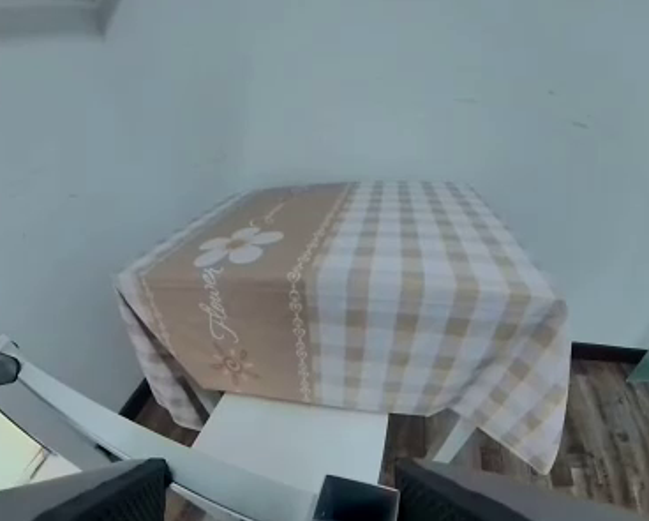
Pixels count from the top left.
Q: Need the camera-distance difference: the spot at <309, 400> minus the spot at <254, 267>.
A. 7 centimetres
B. 5 centimetres
A: A
Q: camera to the spot at <489, 467> longer than camera to the spot at <140, 279>?
A. Yes
B. No
A: A
Q: Give me the depth of the spot at <323, 133>.
A. 57 centimetres
B. 83 centimetres
A: B
